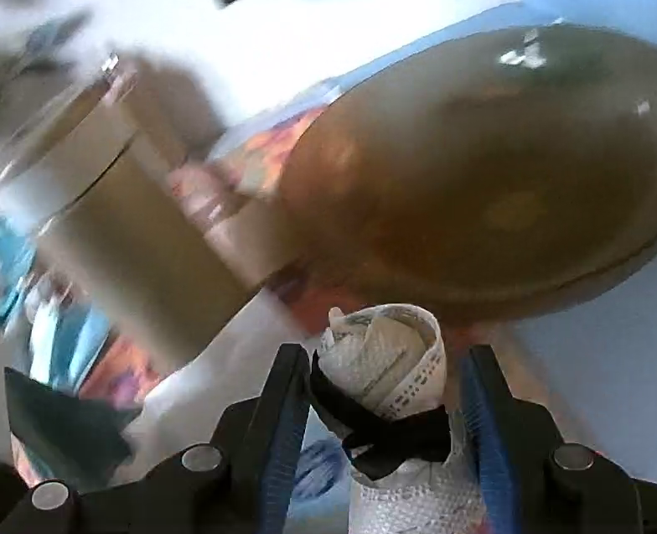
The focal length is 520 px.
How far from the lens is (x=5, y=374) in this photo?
99 mm

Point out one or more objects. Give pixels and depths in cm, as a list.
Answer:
- big bowl (509, 170): 34.6 cm
- rolled cloth (395, 417): 9.3 cm

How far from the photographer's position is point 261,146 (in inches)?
20.63

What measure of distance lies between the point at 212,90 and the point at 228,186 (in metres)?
0.304

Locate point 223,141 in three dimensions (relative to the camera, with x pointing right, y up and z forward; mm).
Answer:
(-125, 146, 588)

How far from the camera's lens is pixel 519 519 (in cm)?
6.1

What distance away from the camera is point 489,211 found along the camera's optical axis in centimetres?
33.2

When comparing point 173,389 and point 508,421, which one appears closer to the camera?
point 508,421

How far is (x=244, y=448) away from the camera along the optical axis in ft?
0.253

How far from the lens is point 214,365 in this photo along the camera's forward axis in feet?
0.808

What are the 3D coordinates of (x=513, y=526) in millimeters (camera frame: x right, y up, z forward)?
(25, -37, 62)

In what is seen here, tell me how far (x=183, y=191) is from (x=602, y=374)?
0.272 m

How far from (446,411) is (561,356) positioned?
0.173 m

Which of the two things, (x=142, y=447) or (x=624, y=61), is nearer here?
(x=142, y=447)

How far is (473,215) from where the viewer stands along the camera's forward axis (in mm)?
335

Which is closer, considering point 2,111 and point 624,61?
point 624,61

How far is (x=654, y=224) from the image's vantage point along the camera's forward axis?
195 millimetres

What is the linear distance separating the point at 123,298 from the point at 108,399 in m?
0.182
